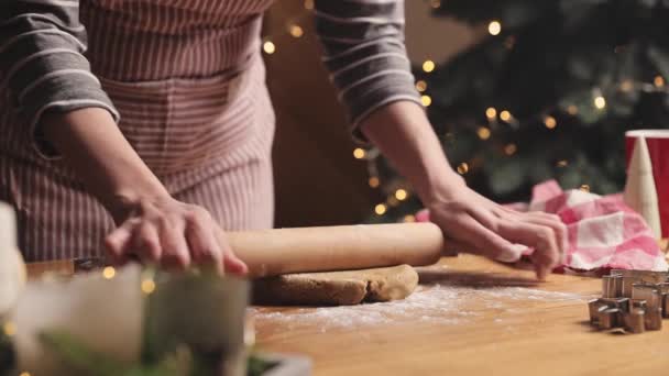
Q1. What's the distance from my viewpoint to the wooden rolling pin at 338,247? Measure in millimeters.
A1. Roughly 1524 mm.

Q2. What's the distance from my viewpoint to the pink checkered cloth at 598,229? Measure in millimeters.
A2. Roughly 1738 mm.

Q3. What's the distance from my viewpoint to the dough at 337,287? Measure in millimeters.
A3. Roughly 1473 mm.

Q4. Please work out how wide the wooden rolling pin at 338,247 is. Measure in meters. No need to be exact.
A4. I'd estimate 0.04 m.

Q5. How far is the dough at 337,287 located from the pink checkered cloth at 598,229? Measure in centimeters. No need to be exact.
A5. It's about 42 cm.

